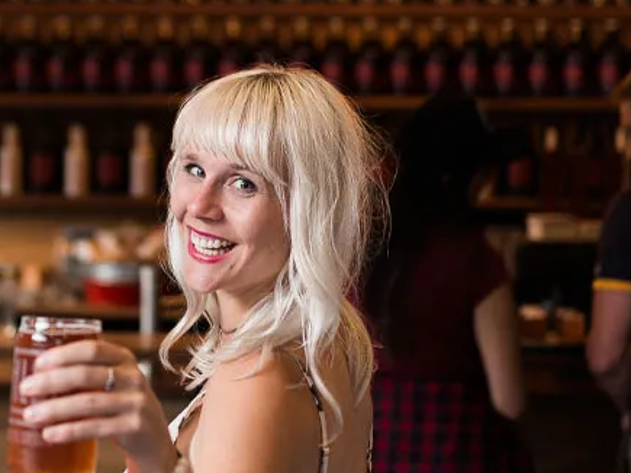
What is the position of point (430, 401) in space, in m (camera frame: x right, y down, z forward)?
(0.23, 0.33, 2.41)

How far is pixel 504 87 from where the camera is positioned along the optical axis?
5059mm

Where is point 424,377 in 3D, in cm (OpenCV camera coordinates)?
(22, 29, 241)

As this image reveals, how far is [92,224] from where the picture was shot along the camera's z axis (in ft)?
17.7

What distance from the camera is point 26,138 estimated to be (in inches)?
213

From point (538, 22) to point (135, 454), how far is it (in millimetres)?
4426

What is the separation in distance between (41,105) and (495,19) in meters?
1.98

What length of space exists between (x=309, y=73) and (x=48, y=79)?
3.97m

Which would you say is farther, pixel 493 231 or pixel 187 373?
pixel 493 231

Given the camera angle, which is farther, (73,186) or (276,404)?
(73,186)

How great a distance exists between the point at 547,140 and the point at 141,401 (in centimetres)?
429

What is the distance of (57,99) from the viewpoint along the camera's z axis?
5.11 m

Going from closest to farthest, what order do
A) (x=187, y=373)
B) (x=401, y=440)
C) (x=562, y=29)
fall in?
(x=187, y=373) → (x=401, y=440) → (x=562, y=29)

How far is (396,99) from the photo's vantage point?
16.4 feet

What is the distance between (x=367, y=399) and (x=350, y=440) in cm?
11

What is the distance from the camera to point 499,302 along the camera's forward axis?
2387 millimetres

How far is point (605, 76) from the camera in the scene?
5.05m

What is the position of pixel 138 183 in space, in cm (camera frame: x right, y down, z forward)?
(-76, -23, 513)

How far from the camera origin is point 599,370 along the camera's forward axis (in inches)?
101

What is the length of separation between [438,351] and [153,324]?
4.97 ft

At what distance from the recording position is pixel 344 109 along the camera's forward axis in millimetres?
1376

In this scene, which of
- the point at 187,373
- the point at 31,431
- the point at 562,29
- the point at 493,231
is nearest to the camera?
the point at 31,431

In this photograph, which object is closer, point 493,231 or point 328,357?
point 328,357
